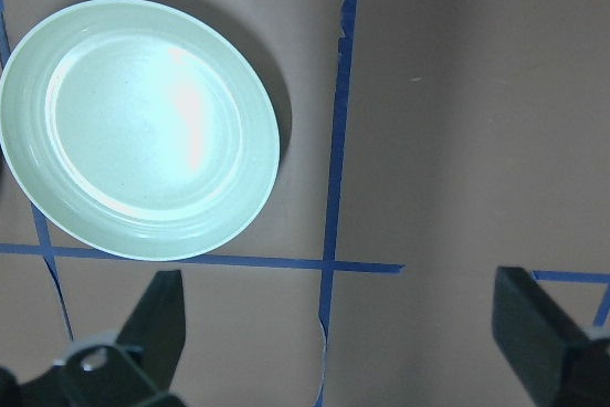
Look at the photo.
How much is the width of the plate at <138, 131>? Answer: 19.3 cm
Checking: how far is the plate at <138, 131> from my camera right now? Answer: 37.5 cm
